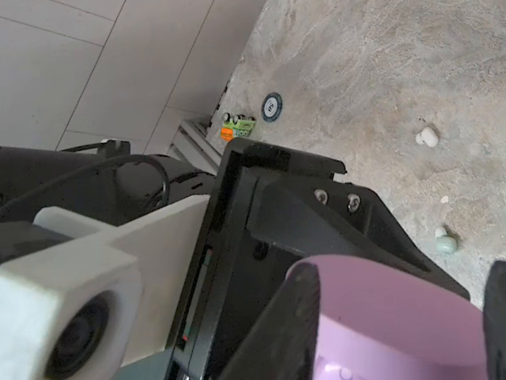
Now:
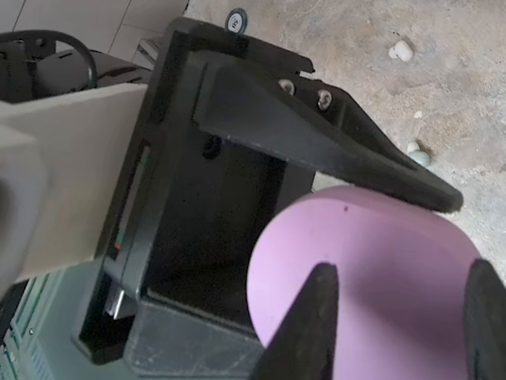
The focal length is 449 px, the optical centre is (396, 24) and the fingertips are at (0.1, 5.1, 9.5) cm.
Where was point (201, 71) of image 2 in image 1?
[252, 186]
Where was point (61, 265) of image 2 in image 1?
[143, 355]
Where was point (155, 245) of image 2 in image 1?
[215, 337]
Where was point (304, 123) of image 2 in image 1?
[335, 232]
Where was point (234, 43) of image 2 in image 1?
[279, 156]
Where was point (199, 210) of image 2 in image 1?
[251, 306]
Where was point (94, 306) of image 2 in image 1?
out of view
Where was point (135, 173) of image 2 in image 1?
[199, 274]
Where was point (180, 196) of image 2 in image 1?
[236, 293]
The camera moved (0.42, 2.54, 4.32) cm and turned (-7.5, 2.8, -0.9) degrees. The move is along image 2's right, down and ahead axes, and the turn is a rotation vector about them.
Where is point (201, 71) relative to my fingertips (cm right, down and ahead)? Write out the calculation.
In image 1: (252, 186)
Lens distortion: small, but non-square pixels can throw off triangulation
Depth ≈ 13.2 cm
Right of the camera = (x - centre x) * depth / focal length = (201 - 396) * 13.2 / 449 = -5.7 cm
Down from the camera = (y - centre y) * depth / focal length = (71 - 24) * 13.2 / 449 = 1.4 cm
From the fingertips = (right, down, depth) - fingertips = (-5.7, 1.4, 13.2) - (0.1, 5.1, 9.5) = (-5.8, -3.7, 3.7) cm
Between the fingers? no
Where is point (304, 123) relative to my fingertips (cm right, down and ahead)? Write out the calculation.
In image 1: (335, 232)
Lens distortion: small, but non-square pixels can throw off triangulation
Depth ≈ 12.4 cm
Right of the camera ≈ -2.5 cm
Down from the camera ≈ 2.5 cm
From the fingertips = (right, down, depth) - fingertips = (-2.5, 2.5, 12.4) - (0.1, 5.1, 9.5) = (-2.6, -2.6, 2.9) cm
Between the fingers? no
